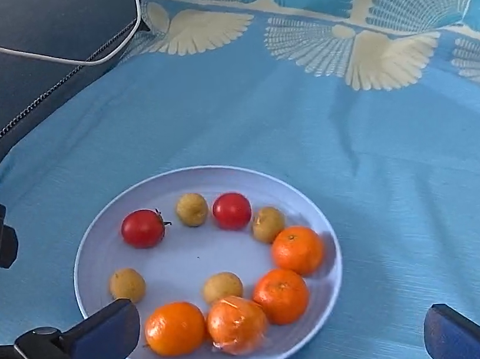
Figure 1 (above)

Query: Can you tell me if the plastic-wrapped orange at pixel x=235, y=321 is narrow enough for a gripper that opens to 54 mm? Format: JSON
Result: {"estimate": true}
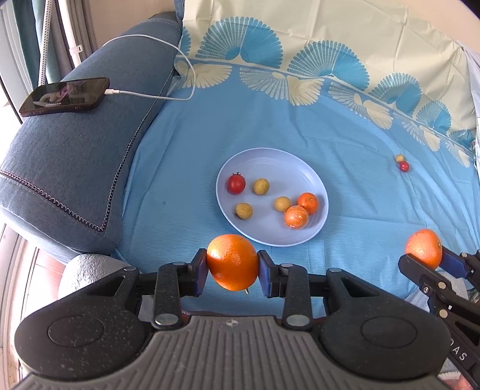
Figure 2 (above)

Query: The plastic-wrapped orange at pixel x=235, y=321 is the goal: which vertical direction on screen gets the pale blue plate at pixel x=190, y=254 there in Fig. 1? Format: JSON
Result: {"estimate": "down"}
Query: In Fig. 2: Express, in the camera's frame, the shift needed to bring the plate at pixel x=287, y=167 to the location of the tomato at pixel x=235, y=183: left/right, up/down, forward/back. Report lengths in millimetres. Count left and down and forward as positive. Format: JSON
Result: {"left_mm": 98, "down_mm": 35, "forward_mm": -49}
